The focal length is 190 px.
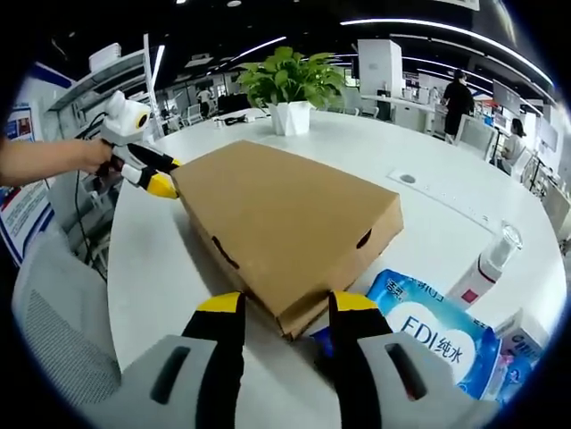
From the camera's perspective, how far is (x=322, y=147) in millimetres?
526

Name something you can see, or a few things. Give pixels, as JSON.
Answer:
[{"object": "blue packet", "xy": [437, 339]}, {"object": "bottle", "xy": [486, 264]}]

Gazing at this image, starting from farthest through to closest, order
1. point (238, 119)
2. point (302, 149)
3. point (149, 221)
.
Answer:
1. point (238, 119)
2. point (302, 149)
3. point (149, 221)

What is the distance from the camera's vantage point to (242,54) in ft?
15.37

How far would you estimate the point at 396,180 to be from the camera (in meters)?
0.35

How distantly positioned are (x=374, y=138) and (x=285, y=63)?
399mm

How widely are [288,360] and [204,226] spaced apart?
0.475 feet

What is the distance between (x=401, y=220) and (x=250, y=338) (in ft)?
0.63

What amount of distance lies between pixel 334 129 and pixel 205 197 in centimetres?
65.5

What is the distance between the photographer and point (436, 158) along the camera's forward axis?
0.44 metres

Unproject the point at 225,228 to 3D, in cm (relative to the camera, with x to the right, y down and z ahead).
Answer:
(-5.0, 1.4, 14.7)

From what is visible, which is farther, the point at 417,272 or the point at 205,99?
the point at 205,99

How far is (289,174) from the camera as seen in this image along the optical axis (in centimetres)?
20.4

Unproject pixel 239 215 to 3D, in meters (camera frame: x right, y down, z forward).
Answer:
(-0.040, 0.004, 0.157)

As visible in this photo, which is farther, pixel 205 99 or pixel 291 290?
pixel 205 99

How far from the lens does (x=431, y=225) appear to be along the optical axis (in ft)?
0.78

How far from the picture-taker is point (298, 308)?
99mm

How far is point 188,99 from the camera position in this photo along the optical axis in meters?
4.98
